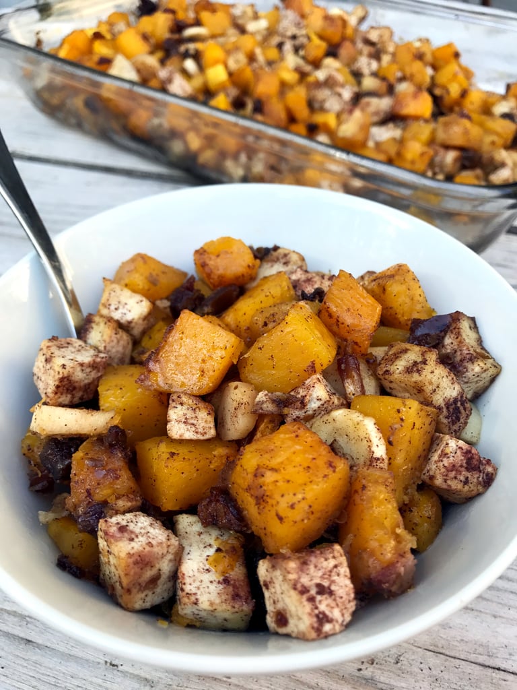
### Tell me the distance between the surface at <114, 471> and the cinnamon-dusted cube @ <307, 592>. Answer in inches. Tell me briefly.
Estimated: 2.5 inches.

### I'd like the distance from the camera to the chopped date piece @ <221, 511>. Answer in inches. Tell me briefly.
Roughly 9.5 inches from the viewpoint.

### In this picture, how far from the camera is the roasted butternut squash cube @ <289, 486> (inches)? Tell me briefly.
9.1 inches or so.

